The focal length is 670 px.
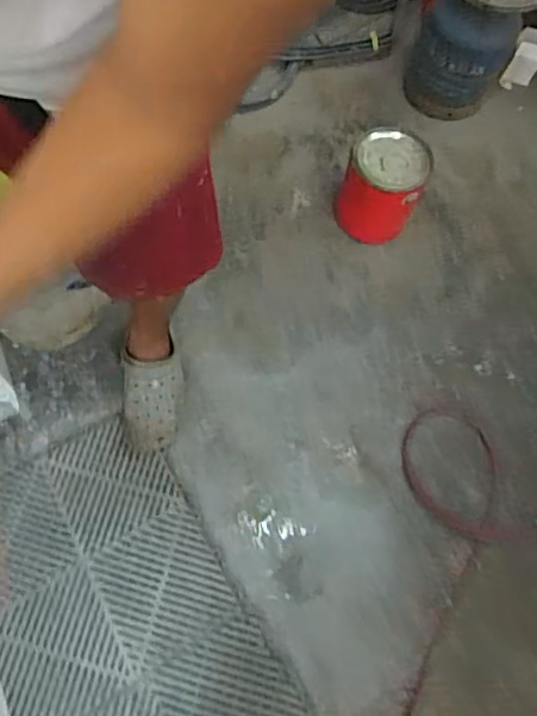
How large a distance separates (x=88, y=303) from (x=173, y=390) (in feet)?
0.762

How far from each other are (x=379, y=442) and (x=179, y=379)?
0.403 meters

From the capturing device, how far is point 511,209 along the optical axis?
159.6 cm

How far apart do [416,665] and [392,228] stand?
82.4 centimetres

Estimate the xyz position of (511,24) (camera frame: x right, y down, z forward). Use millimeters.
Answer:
(540, -753, 1437)

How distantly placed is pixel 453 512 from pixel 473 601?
0.468 feet

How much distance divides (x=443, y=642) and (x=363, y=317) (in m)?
0.590

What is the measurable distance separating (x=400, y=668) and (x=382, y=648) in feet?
0.132

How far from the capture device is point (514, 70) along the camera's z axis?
161.6 cm

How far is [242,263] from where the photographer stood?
144.9 centimetres

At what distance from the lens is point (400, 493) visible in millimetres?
1321

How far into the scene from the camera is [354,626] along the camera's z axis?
1.244 metres

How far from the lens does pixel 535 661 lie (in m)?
1.263

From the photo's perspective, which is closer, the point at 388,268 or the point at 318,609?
the point at 318,609

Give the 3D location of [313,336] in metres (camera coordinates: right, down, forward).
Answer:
(0.088, -0.059, 1.406)

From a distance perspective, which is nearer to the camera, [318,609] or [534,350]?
[318,609]

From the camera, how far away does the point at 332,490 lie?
1.319 meters

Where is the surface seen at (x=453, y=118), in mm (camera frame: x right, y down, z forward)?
(440, -588, 1575)

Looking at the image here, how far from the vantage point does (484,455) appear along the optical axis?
1.363m

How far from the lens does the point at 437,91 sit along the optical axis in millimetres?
1491
